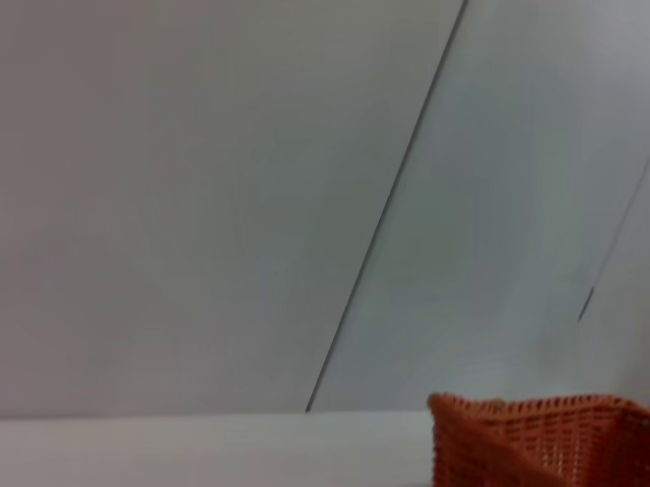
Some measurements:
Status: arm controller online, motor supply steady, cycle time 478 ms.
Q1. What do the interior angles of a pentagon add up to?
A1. The interior angles of a pentagon add up to 540 degrees.

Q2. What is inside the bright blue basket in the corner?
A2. The basket is orange-red rather than blue, and no contents can be made out in it.

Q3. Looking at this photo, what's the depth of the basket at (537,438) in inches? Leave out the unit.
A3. 15.9

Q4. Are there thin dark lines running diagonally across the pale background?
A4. Yes, thin dark slanted lines cross the pale background.

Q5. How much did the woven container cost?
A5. The photo can't show what the container cost.

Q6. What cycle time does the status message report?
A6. 478 ms

